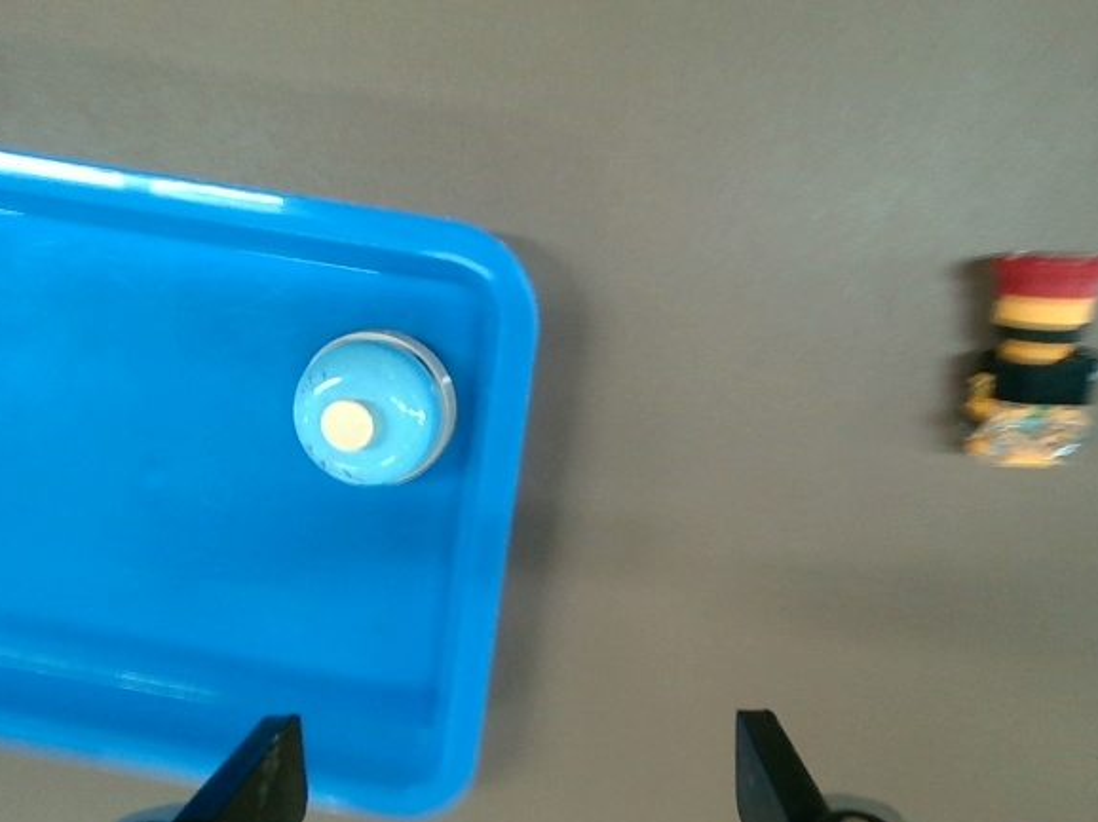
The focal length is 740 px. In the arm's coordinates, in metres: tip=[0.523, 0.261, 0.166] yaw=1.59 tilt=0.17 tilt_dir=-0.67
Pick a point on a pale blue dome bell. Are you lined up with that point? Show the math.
Pale blue dome bell: pixel (377, 393)
Spot straight below the gripper: (580, 505)
Error right in the picture ≈ -0.073 m
Error up in the picture ≈ 0.055 m
Picture right, in the arm's axes = (cos(yaw), sin(yaw)) = (cos(1.59), sin(1.59)) = (-0.019, 1.000)
Picture up, in the arm's axes = (-sin(yaw), cos(yaw)) = (-1.000, -0.019)
Move = error right × picture right + error up × picture up = -0.073 × (-0.019, 1.000) + 0.055 × (-1.000, -0.019) = (-0.054, -0.074) m
Goal = tip + move = (0.523, 0.261) + (-0.054, -0.074) = (0.469, 0.187) m
Length of the move = √((-0.054)² + (-0.074)²) = 0.092 m
Lined up (within 0.02 m)? 0.092 ≥ 0.02, so no
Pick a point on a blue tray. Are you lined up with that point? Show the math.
Blue tray: pixel (173, 583)
Spot straight below the gripper: (580, 505)
Error right in the picture ≈ -0.193 m
Error up in the picture ≈ -0.041 m
Picture right, in the arm's axes = (cos(yaw), sin(yaw)) = (cos(1.59), sin(1.59)) = (-0.019, 1.000)
Picture up, in the arm's axes = (-sin(yaw), cos(yaw)) = (-1.000, -0.019)
Move = error right × picture right + error up × picture up = -0.193 × (-0.019, 1.000) + (-0.041) × (-1.000, -0.019) = (0.045, -0.192) m
Goal = tip + move = (0.523, 0.261) + (0.045, -0.192) = (0.568, 0.069) m
Length of the move = √(0.045² + (-0.192)²) = 0.197 m
Lined up (within 0.02 m)? 0.197 ≥ 0.02, so no
